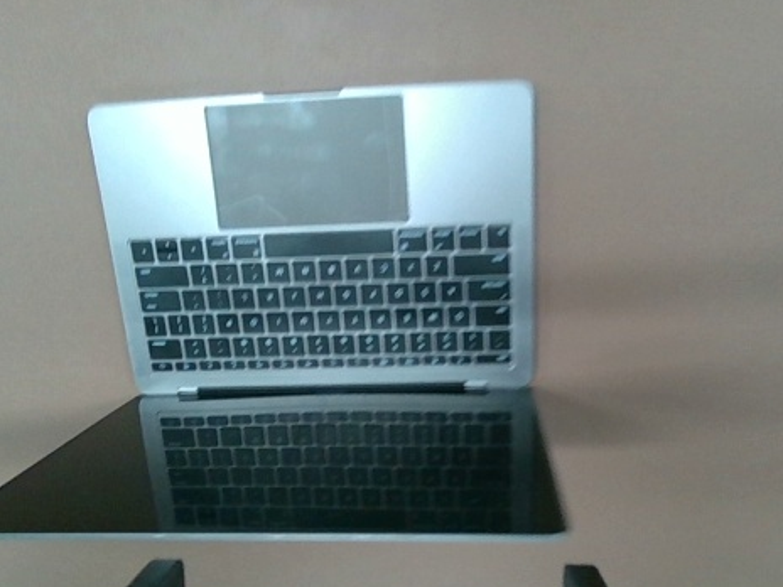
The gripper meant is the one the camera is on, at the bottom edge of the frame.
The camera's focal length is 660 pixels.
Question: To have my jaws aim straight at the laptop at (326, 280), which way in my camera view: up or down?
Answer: up

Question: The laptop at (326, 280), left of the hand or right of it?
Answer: left

